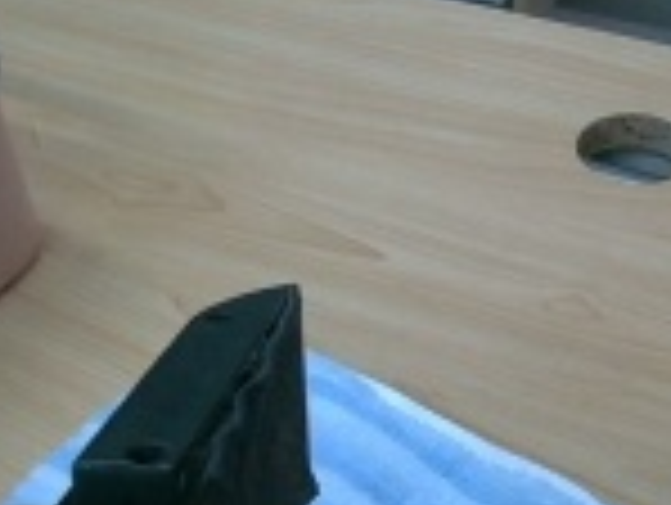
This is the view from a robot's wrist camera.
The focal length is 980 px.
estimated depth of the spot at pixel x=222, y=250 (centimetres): 37.2
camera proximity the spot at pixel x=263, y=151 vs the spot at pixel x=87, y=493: spot at pixel x=87, y=493
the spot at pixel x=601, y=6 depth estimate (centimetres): 161.5
